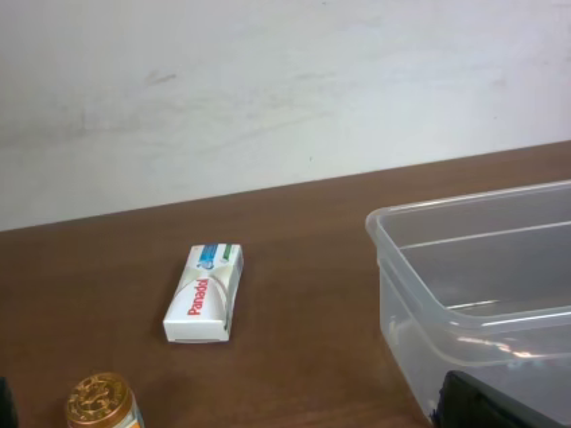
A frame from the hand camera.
Does the container at [520, 267] appear on the right-hand side relative to the gripper? Reply YES or NO.
=> YES
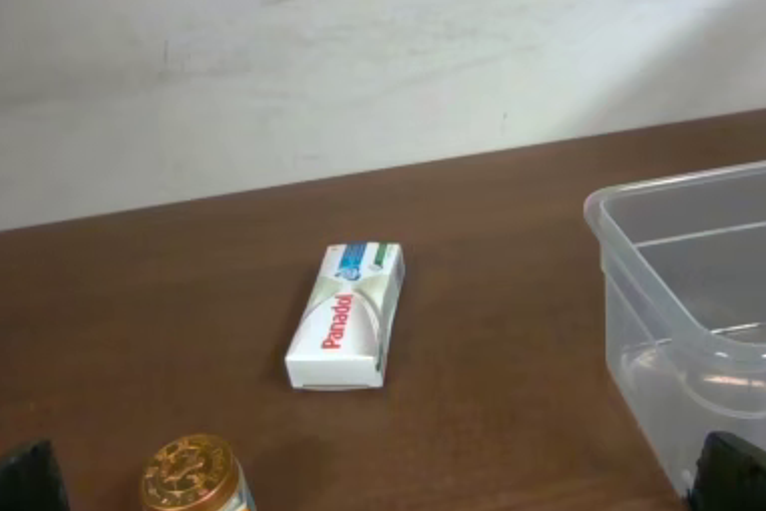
Does the jar appear on the right-hand side relative to the gripper? Reply YES or NO.
=> NO
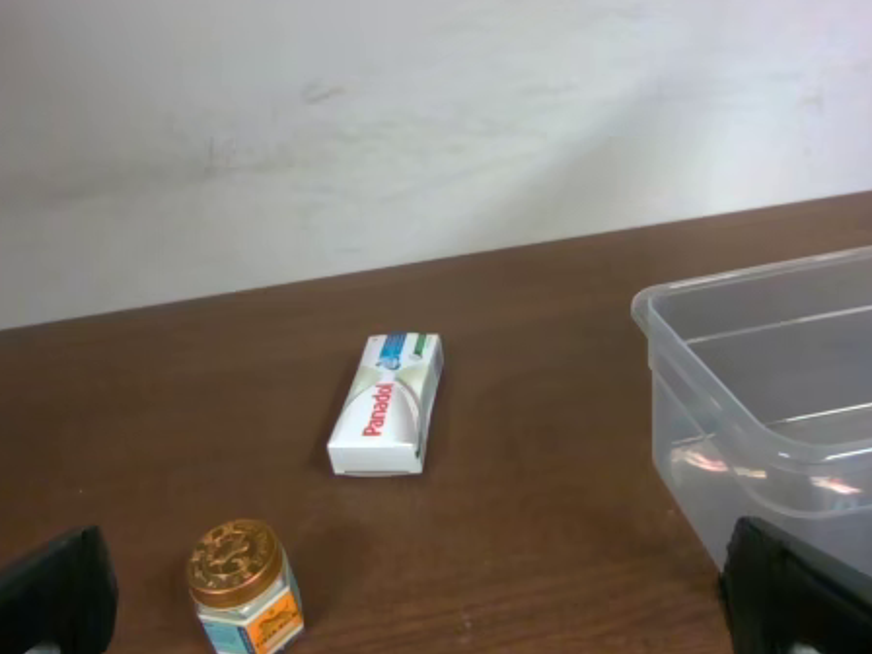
Does the jar appear on the right-hand side relative to the gripper? Reply YES or NO.
=> NO
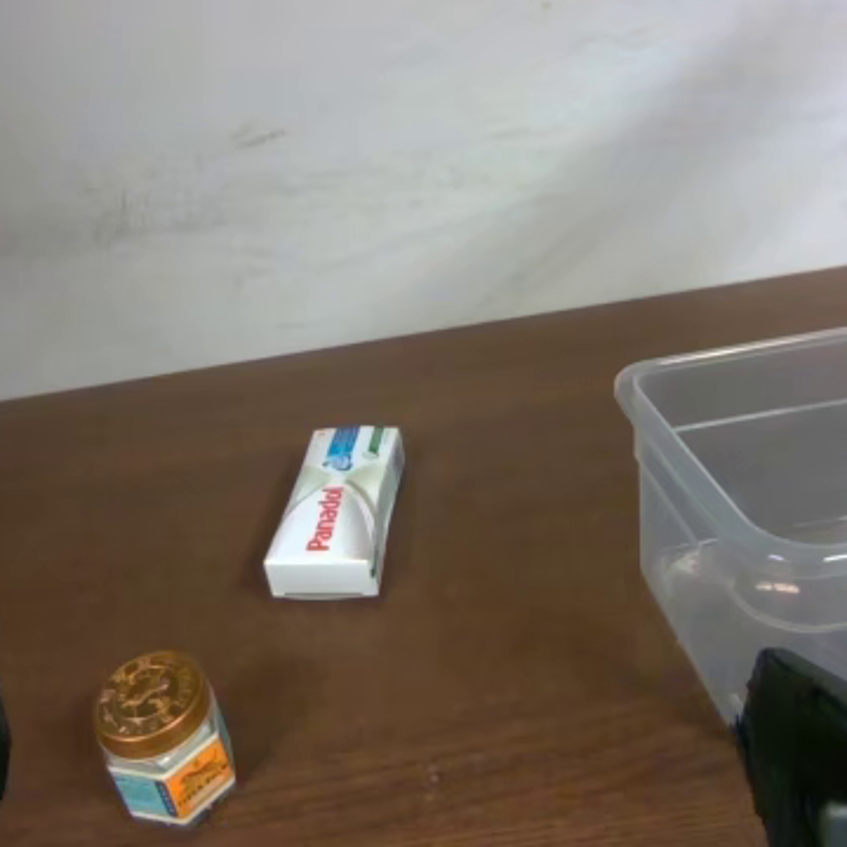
Does the jar appear on the right-hand side relative to the gripper? Reply YES or NO.
=> NO
